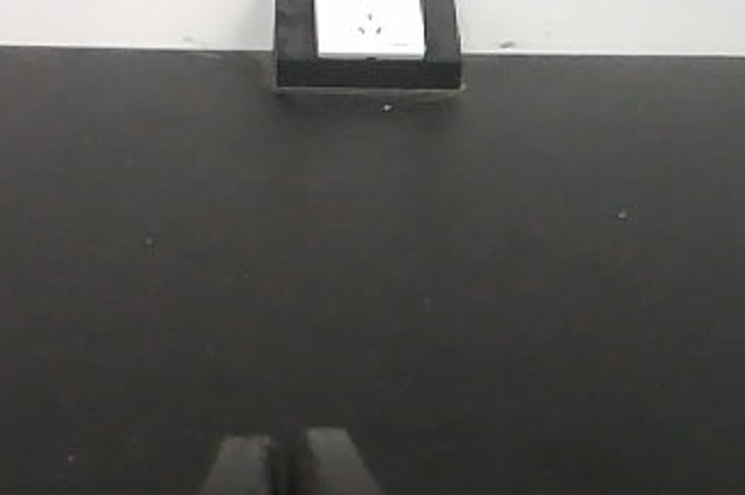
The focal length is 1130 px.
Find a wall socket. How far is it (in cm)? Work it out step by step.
Location: (370, 14)
Edge pixels: (315, 14), (422, 14)
Size in pixels = 422 − 315 = 107 px
Actual size ≈ 8.5 cm
Depth = focal length × actual size / size in pixels = 1130 × 8.5 / 107 = 89.8 cm
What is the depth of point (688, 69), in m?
0.939
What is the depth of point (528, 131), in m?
0.813
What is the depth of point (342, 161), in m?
0.758
